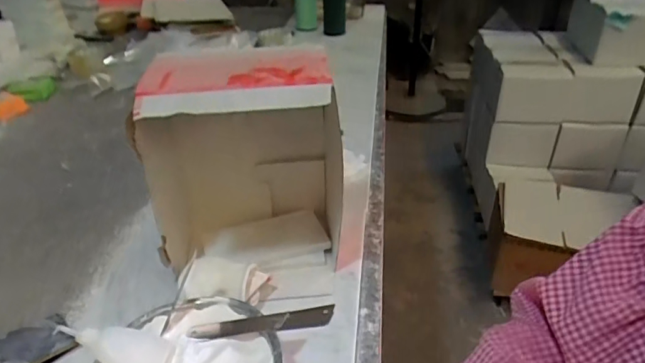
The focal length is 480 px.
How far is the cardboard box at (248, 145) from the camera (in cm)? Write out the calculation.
Edges: (178, 53), (178, 271)
Real size ≈ 25.0 cm
Apparent size = 271 − 53 = 218 px
Depth = focal length × real size / apparent size = 480 × 25.0 / 218 = 55.0 cm
